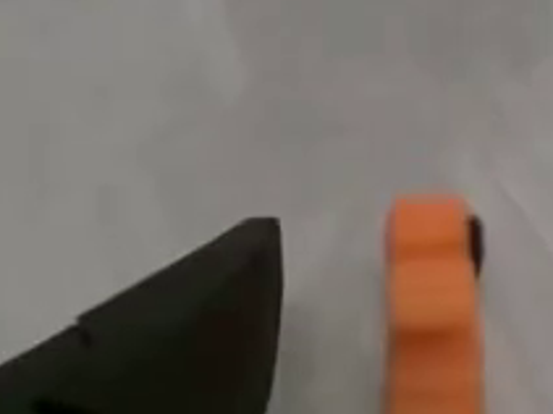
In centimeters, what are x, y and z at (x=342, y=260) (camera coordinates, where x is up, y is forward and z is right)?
(-0.8, 12.5, 1.0)

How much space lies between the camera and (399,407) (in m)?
0.104

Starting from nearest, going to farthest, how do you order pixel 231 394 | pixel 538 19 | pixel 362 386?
pixel 231 394, pixel 362 386, pixel 538 19

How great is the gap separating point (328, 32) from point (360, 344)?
60 millimetres

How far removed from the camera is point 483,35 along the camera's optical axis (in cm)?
14.3

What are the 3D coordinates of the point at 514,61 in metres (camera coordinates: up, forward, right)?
(0.025, 0.139, 0.041)

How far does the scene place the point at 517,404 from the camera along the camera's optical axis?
0.111m

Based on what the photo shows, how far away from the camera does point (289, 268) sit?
12.5 cm

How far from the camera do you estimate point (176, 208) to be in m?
0.137

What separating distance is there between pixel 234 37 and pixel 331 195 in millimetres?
39

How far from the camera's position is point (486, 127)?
5.26 inches

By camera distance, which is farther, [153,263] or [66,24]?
[66,24]

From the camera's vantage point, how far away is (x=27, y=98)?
0.507 ft

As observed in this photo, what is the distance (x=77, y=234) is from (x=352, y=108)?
0.048 m

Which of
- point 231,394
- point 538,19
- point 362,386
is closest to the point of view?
point 231,394

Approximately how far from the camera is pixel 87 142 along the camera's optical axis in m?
0.147

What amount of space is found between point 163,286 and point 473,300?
4.1 centimetres

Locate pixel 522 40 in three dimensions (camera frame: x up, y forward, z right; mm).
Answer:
(29, 141, 43)

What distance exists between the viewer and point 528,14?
0.144 meters

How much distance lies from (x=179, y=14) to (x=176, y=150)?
3.1cm

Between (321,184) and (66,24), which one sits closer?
(321,184)
